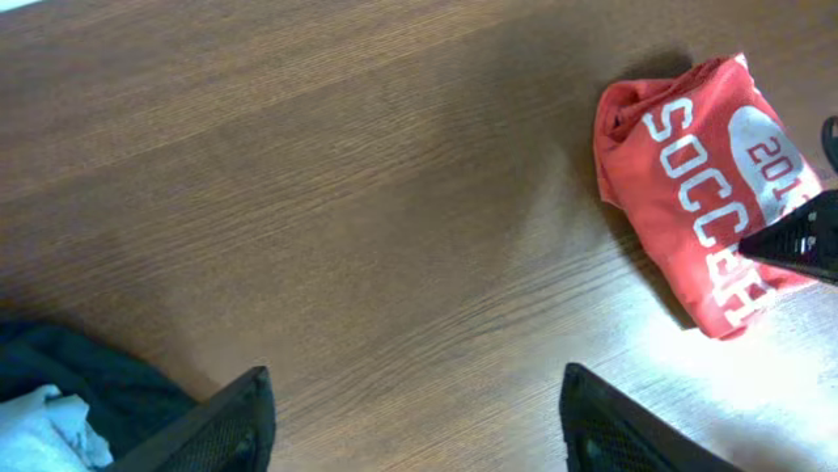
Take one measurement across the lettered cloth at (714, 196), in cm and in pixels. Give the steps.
Actual span ≈ 23.9 cm
Edge pixels: (644, 80), (774, 294)
Apparent span = √((774 - 644)² + (294 - 80)²) = 250 px
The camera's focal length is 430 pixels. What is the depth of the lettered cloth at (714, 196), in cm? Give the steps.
Distance from the camera = focal length · actual span / apparent span = 430 · 23.9 / 250 = 41.1 cm
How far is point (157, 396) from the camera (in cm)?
33.2
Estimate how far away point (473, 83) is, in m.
0.40
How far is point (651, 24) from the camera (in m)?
0.43
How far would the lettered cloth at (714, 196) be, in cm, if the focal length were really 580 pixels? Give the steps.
Distance from the camera = focal length · actual span / apparent span = 580 · 23.9 / 250 = 55.4 cm
